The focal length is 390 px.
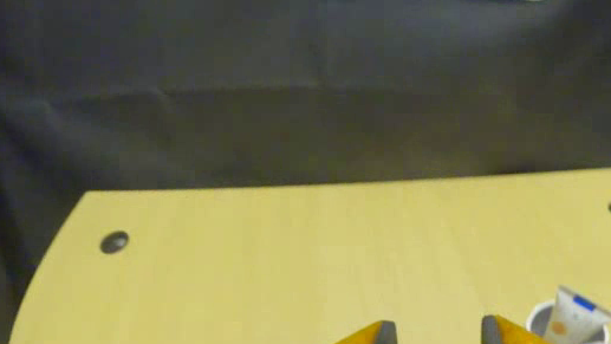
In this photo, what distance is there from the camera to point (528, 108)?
0.63 meters

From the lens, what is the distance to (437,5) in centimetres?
55.2

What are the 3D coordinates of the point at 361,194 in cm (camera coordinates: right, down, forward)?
(12.2, 5.7, 82.2)

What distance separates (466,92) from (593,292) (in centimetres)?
49.6

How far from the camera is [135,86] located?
67.1cm

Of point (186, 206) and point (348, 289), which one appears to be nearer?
point (348, 289)

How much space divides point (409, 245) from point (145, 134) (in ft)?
1.92

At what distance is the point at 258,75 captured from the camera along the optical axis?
651mm

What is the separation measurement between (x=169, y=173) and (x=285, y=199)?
0.27 metres

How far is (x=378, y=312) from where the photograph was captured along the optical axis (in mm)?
564

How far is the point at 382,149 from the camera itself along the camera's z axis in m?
0.70

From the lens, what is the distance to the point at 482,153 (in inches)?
27.09

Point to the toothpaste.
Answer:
(577, 312)

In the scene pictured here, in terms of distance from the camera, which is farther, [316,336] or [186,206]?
[186,206]

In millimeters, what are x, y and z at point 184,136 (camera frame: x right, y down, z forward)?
(-246, -75, 721)

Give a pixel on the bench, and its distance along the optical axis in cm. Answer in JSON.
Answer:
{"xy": [252, 291], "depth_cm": 63.4}

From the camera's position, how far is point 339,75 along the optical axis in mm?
638

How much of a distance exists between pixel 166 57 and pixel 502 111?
2.157ft
